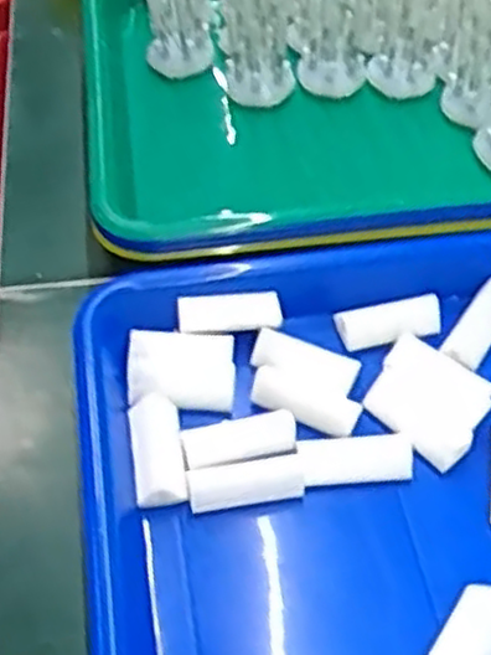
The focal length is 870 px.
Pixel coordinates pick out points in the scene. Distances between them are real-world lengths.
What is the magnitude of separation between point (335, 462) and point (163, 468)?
0.070 m

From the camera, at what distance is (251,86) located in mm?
482

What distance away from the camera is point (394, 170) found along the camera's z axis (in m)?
0.498

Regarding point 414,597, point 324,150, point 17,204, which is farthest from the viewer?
point 324,150

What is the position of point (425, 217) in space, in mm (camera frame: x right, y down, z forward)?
(86, -52, 416)

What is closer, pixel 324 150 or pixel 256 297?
pixel 256 297

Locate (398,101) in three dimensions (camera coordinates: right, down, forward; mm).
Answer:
(87, -129, 498)

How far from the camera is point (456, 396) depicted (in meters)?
0.376

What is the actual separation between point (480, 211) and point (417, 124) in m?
0.096

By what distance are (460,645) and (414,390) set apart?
0.349ft

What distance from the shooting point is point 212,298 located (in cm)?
39.8

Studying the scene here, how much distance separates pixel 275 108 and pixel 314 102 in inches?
0.90

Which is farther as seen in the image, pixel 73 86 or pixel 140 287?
pixel 73 86

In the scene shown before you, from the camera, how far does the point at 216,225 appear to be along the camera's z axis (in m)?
0.407

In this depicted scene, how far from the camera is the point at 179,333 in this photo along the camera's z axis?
388mm

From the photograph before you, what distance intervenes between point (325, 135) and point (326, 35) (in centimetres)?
5.6

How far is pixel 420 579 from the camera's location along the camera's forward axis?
13.13 inches

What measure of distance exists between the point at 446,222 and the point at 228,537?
18.3cm

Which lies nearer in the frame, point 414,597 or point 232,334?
point 414,597

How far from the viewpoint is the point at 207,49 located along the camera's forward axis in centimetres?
50.1

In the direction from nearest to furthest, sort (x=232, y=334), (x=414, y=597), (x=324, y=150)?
1. (x=414, y=597)
2. (x=232, y=334)
3. (x=324, y=150)

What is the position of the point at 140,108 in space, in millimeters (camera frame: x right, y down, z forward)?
(-63, -131, 521)

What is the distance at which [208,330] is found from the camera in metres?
0.392
